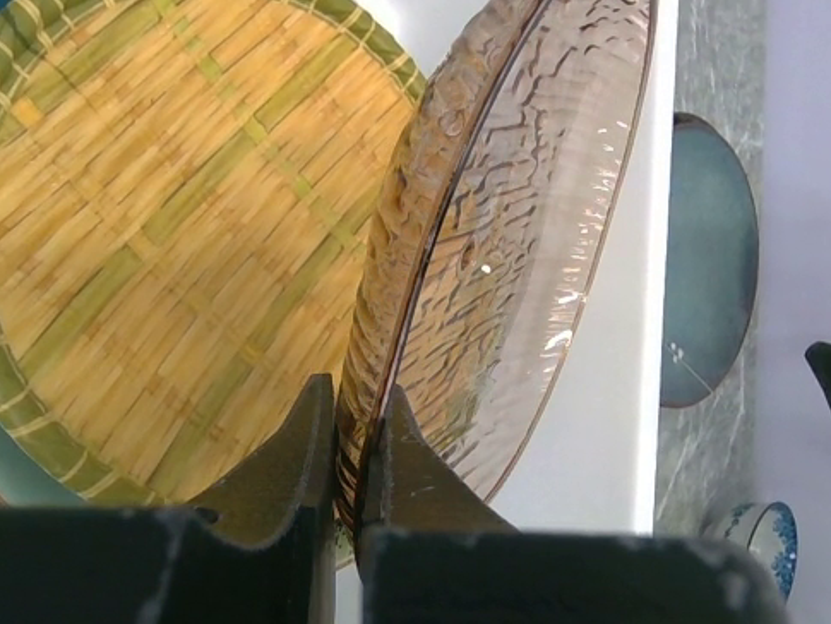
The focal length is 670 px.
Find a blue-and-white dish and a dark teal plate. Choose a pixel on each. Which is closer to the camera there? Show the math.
Blue-and-white dish: at (777, 530), depth: about 63.9 cm
Dark teal plate: at (711, 270), depth: about 54.3 cm
Depths: 54.3 < 63.9
Closer: dark teal plate
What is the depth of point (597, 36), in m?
0.172
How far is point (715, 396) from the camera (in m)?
0.638
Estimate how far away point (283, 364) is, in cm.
21.5
